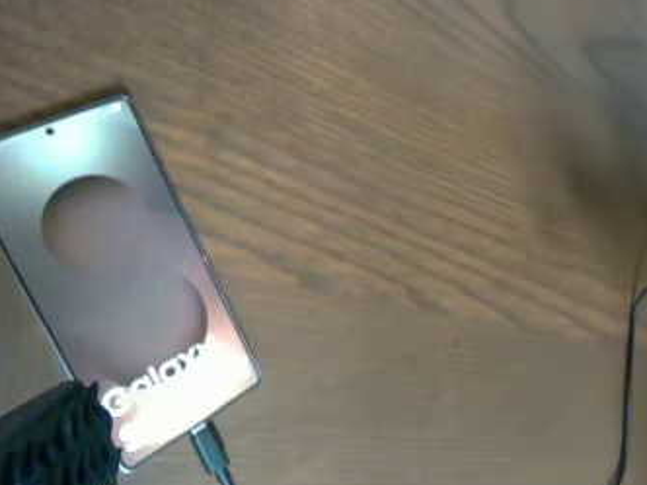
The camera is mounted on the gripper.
**Question:** Estimate the camera's range to the phone at pixel (65,178). Measure in meters. Leave out the unit.
**Answer:** 0.285

**Question:** Is the target, the phone at pixel (65,178), left or right of where the fingers are?
**Answer:** left

